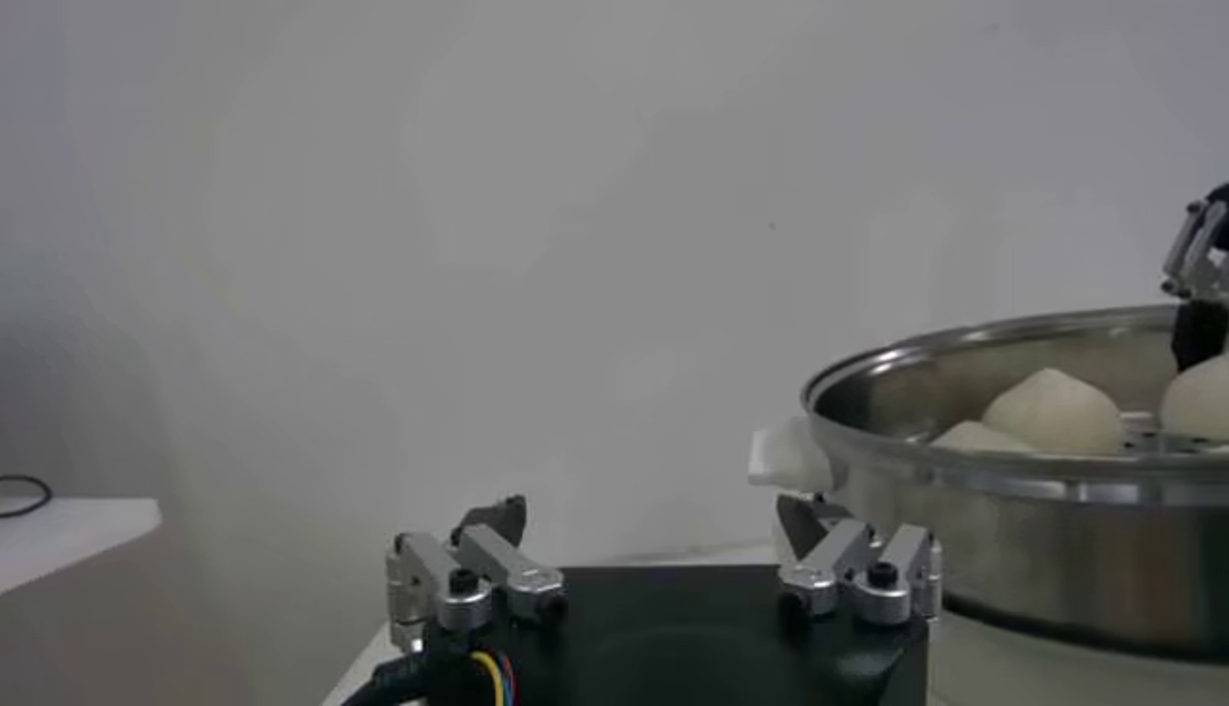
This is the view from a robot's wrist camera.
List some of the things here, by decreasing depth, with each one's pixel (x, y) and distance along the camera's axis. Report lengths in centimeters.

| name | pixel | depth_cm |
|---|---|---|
| white steamed bun | [1049, 411] | 37.4 |
| white steamed bun | [964, 436] | 34.0 |
| metal steamer pot | [1128, 551] | 21.8 |

